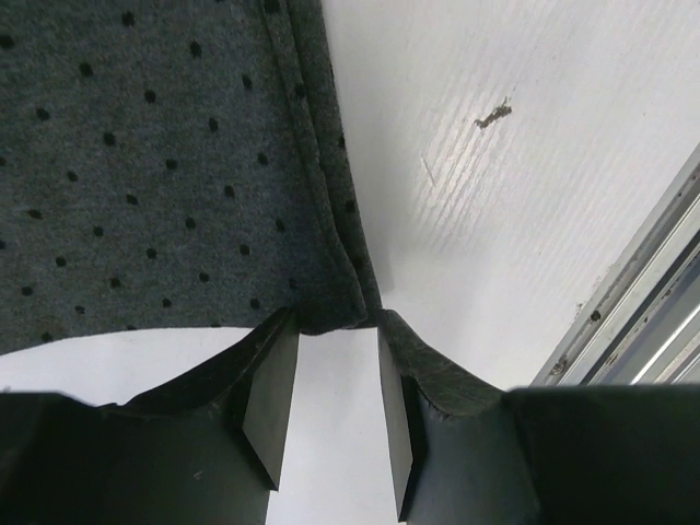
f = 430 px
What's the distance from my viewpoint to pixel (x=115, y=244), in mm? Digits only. 161
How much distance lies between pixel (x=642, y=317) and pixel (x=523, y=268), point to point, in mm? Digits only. 73
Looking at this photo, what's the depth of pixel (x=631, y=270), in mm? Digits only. 184
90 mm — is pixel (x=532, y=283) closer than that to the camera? No.
